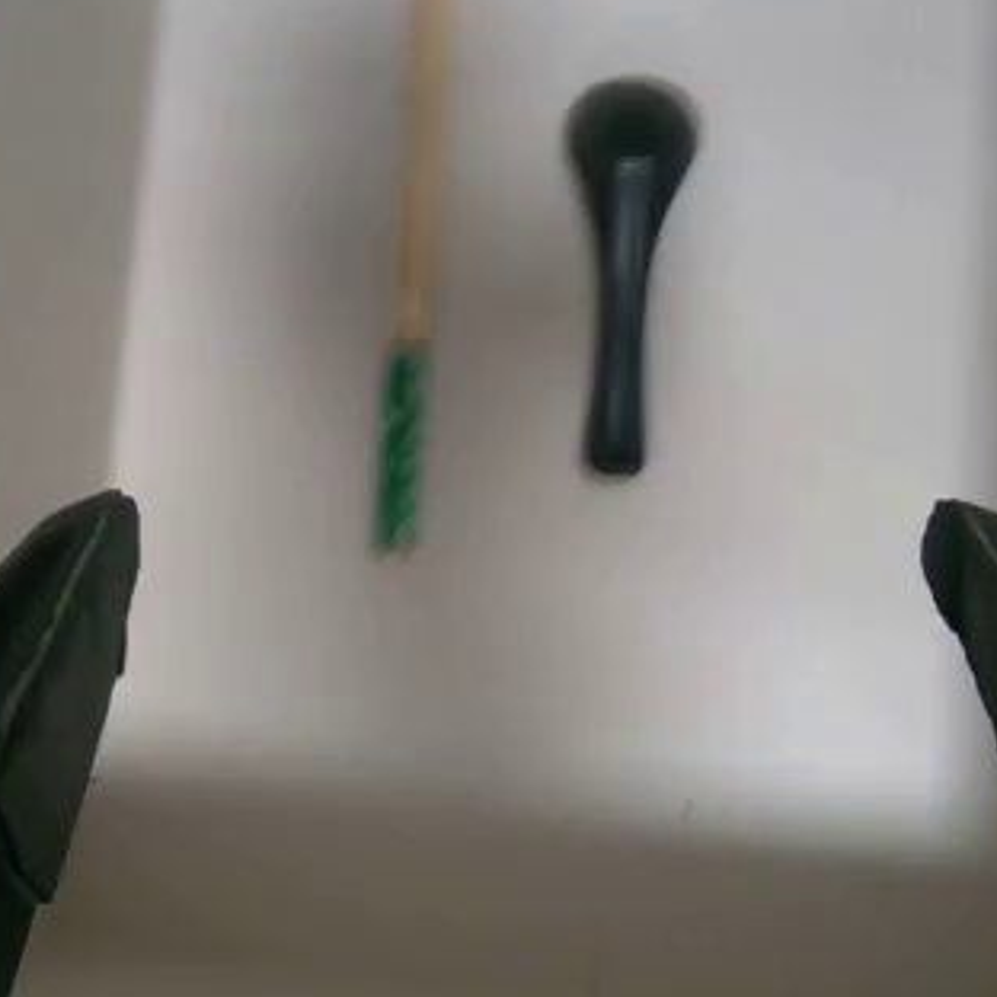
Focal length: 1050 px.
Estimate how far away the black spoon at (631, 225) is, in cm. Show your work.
True span ≈ 13.7 cm
Opposite edges: (631, 81), (631, 474)
Apparent span = 474 - 81 = 393 px
Depth = focal length · true span / apparent span = 1050 · 13.7 / 393 = 36.6 cm
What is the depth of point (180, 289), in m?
0.380
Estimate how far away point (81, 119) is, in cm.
32.8
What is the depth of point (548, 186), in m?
0.375
